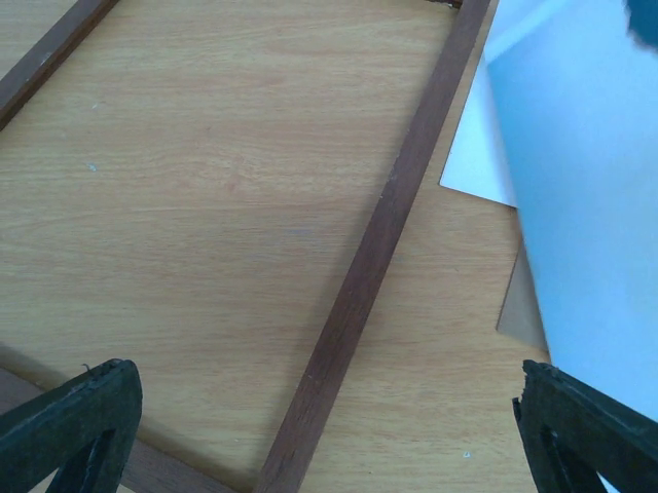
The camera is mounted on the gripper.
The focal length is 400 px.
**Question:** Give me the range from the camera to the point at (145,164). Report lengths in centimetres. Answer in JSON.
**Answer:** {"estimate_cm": 29.9}

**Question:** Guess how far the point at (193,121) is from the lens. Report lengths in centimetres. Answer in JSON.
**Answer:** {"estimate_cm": 31.3}

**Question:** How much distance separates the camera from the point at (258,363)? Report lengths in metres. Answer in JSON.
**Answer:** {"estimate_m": 0.239}

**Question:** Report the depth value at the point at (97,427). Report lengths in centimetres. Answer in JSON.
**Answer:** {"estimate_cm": 7.8}

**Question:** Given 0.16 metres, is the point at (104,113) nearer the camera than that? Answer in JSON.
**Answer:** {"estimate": false}

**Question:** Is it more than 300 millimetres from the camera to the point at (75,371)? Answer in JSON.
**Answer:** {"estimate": false}

